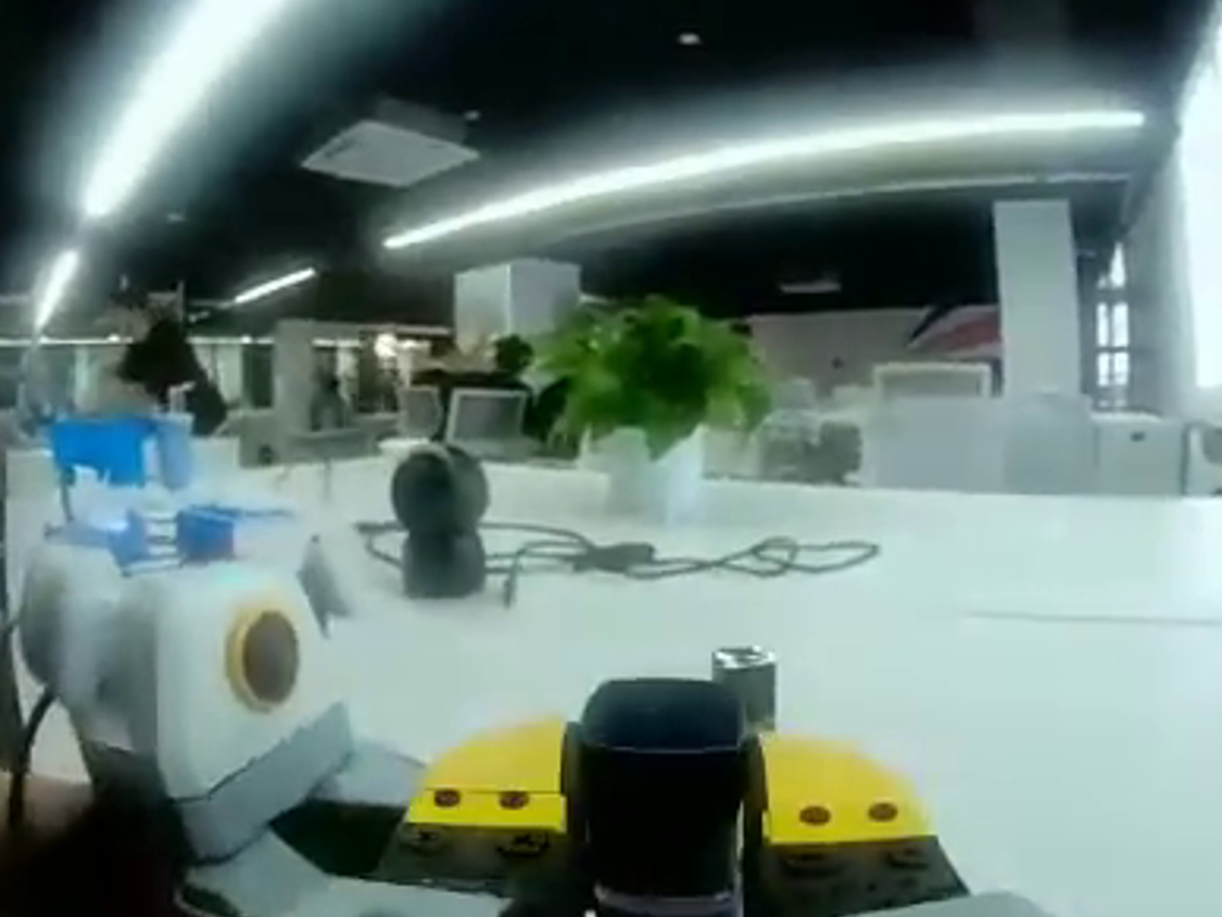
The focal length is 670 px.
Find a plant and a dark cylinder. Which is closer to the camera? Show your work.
Plant: at (656, 370), depth ≈ 88.3 cm
Dark cylinder: at (656, 779), depth ≈ 9.3 cm
Depths: 9.3 < 88.3
Closer to the camera: dark cylinder
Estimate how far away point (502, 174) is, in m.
4.160
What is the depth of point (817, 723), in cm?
34.1
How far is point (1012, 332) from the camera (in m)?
4.668
